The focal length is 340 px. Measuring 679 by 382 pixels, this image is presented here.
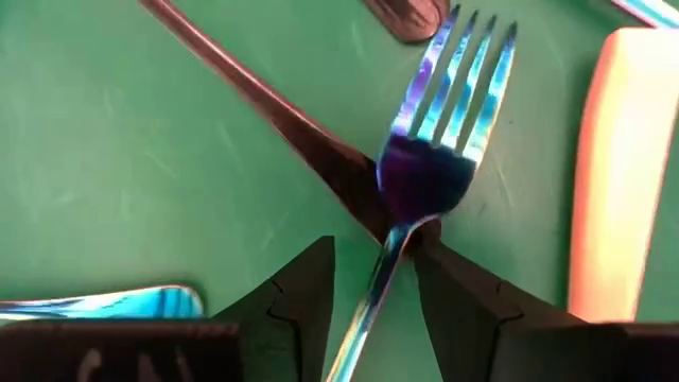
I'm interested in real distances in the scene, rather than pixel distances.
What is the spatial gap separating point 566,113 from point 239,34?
0.374ft

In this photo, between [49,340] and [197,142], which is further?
[197,142]

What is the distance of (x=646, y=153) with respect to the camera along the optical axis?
9.0cm

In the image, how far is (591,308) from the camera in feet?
0.309

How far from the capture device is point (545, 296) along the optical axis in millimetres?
108

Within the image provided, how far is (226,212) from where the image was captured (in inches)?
5.05

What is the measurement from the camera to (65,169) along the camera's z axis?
0.135 meters

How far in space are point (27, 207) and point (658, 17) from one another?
0.232 m

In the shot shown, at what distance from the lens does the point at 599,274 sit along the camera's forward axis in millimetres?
93

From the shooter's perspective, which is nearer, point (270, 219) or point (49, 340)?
point (49, 340)

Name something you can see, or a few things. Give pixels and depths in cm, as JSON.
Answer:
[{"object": "blue-teal fork", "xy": [427, 178], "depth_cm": 10.6}]

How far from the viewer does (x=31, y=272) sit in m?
0.137

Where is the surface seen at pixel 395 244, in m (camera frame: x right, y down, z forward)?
(0.016, 0.016, 0.108)

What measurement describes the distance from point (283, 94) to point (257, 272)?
0.212ft

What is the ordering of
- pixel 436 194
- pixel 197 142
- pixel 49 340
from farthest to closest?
pixel 197 142, pixel 436 194, pixel 49 340

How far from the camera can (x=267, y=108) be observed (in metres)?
0.122

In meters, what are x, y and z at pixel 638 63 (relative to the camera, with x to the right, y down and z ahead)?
(0.077, -0.034, 0.089)

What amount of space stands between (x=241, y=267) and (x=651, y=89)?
13.6 cm
